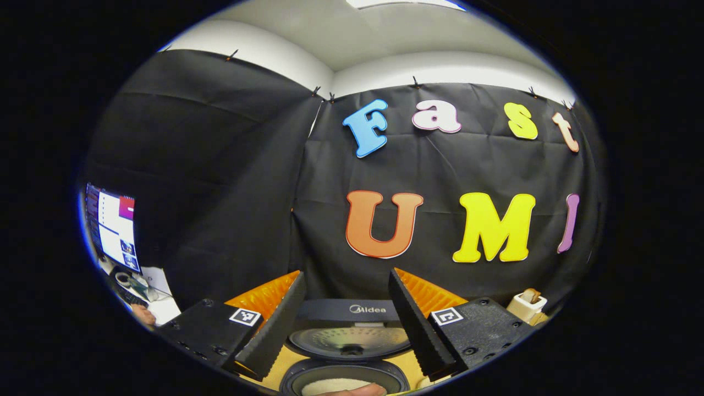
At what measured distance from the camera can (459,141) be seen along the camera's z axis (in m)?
0.563

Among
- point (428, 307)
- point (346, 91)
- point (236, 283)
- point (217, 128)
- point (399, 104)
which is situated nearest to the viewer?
point (428, 307)

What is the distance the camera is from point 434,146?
2.040ft

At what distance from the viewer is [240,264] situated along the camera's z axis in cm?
60.3

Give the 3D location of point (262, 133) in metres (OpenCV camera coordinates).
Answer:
(-0.410, -0.348, 0.681)

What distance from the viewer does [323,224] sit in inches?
28.72

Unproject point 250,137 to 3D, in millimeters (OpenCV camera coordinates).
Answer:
(-448, -312, 640)

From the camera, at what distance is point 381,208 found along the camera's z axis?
671 millimetres

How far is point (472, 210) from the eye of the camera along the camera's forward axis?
504 millimetres

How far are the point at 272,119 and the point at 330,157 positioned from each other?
37.4cm

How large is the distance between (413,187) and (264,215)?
25.37 inches

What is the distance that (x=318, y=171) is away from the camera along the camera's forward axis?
0.810 metres

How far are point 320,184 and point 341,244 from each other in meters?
0.321

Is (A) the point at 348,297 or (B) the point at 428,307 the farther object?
(A) the point at 348,297

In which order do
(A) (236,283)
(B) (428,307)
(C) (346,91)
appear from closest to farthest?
(B) (428,307), (A) (236,283), (C) (346,91)

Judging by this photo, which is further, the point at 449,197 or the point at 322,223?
the point at 322,223

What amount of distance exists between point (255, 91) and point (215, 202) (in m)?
0.603

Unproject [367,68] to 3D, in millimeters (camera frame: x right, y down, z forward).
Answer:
(137, -1256, 1069)

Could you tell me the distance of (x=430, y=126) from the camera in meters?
0.633

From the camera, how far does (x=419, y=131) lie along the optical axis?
0.663 meters

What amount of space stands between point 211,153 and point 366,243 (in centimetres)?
75.4

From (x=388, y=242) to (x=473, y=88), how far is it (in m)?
0.922

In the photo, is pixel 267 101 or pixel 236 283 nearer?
pixel 236 283
